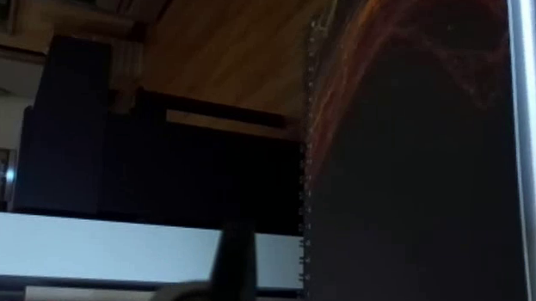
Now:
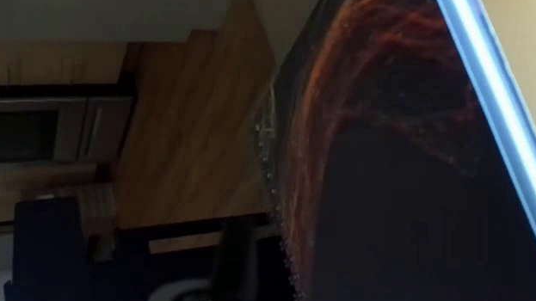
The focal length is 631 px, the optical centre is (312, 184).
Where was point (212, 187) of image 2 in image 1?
[241, 78]
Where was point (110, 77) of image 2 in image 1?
out of view
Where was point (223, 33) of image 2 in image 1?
out of view
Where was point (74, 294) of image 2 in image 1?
[87, 137]
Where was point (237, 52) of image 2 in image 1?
out of view
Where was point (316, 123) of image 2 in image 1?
[368, 33]
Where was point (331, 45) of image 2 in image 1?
out of view
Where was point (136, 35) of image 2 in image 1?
out of view
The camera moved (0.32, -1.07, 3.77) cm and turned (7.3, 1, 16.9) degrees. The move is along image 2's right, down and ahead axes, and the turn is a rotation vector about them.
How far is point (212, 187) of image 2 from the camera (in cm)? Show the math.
Same point in image 1: (241, 78)
Lens distortion: small
With the camera's turn undone = (241, 78) rotated by (-7.3, -1, -16.9) degrees = (215, 185)
Parallax in x = 215 − 212 = 3 px, too small to triangulate
Depth ≈ 247.2 cm
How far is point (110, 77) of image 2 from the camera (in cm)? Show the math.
Same point in image 1: out of view, so can't triangulate
Depth ≈ 331.5 cm
